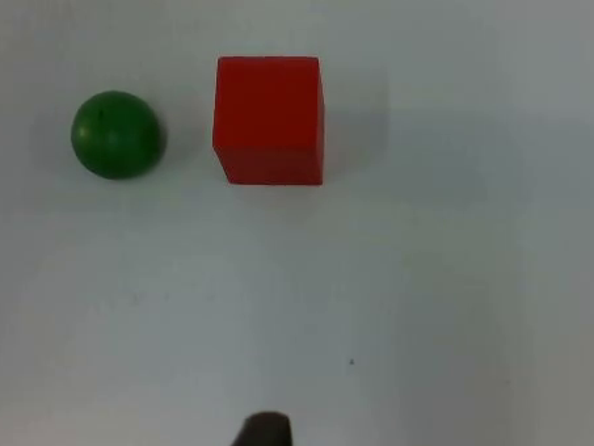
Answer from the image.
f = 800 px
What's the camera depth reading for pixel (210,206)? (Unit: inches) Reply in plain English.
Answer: Its depth is about 16.2 in.
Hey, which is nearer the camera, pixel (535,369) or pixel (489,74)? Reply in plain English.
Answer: Going with pixel (535,369).
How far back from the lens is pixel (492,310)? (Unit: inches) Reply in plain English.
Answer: 15.0 in or so.
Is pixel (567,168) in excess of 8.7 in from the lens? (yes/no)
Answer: yes
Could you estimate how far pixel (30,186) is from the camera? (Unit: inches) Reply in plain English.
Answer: About 16.7 in from the camera.
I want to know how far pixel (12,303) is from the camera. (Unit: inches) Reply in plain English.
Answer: It's about 15.8 in away.
